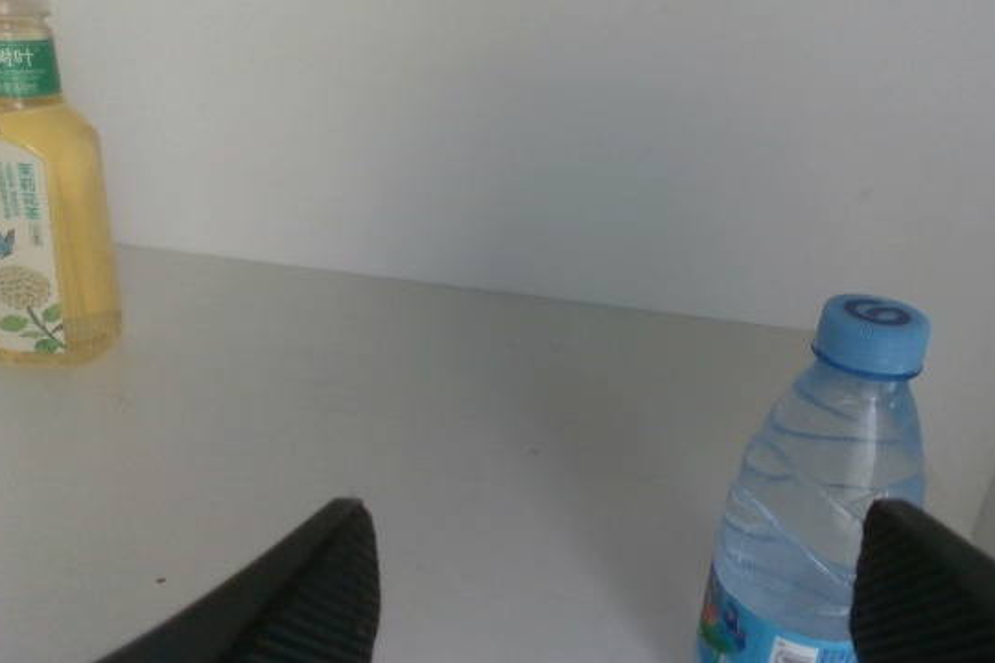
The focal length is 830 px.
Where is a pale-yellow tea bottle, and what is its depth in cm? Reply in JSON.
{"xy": [52, 258], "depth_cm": 45.4}
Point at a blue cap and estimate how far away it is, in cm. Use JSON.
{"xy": [876, 330], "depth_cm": 23.4}
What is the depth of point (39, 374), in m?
0.463
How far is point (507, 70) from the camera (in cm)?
58.2
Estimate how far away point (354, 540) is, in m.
0.104
